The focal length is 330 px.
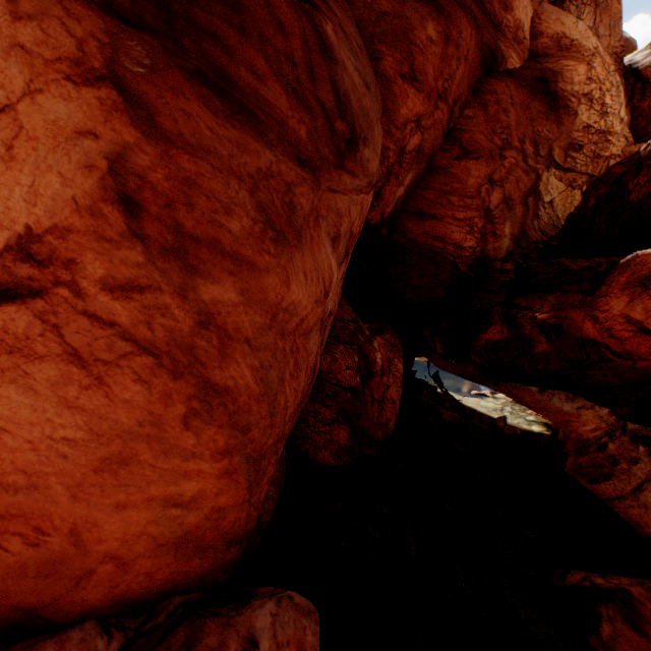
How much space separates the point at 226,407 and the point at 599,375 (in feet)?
45.3

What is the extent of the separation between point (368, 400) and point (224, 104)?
1184cm

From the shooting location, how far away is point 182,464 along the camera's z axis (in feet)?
21.5

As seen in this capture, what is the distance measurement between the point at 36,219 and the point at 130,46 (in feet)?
12.8

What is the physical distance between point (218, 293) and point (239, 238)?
1.26m

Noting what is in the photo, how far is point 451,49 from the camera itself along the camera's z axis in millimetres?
14148

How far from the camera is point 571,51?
16.4 meters

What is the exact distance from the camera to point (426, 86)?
1423 centimetres

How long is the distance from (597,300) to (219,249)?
11.9 meters

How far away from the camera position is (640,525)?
12516mm

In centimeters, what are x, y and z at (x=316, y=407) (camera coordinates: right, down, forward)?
(-36, 342, 1359)

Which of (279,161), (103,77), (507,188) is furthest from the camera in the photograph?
(507,188)

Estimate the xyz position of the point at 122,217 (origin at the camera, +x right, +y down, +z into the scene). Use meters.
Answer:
(-3.80, -2.03, 6.10)

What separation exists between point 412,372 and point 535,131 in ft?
70.8

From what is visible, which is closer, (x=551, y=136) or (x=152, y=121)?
(x=152, y=121)

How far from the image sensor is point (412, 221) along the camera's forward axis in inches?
685

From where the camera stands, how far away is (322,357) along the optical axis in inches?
580

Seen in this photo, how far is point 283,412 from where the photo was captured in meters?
8.28

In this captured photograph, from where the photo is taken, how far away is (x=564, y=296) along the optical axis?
11742 mm

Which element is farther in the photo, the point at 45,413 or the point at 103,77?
the point at 103,77

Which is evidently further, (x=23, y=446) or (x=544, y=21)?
(x=544, y=21)

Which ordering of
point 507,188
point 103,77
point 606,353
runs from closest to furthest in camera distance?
point 103,77 → point 606,353 → point 507,188

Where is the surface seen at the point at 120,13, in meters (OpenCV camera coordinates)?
(-4.51, -6.85, 7.16)
